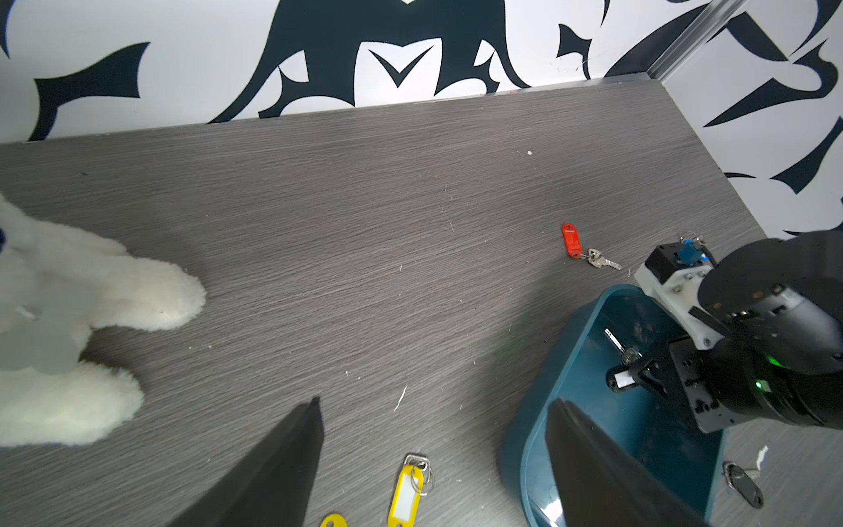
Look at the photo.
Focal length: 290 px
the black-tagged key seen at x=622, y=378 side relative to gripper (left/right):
right
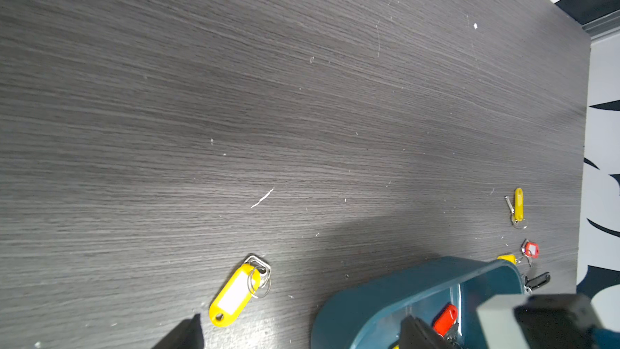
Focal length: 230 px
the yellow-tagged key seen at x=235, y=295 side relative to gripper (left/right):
left
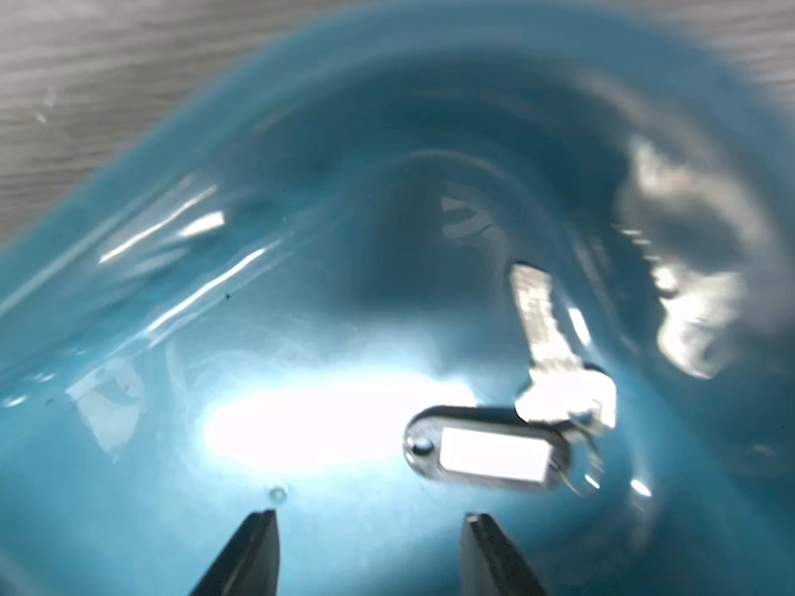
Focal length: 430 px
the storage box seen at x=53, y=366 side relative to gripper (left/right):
left
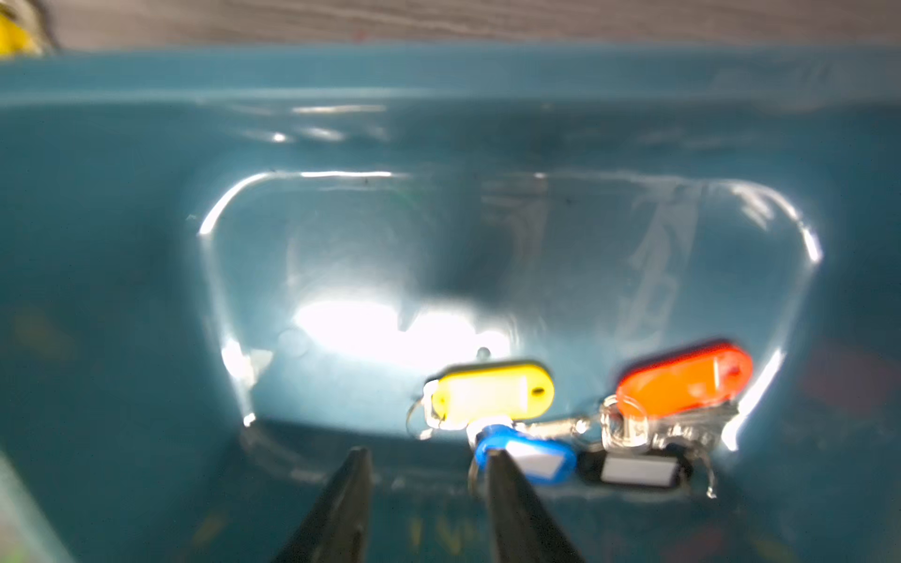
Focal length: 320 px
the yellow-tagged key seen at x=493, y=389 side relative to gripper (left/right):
right
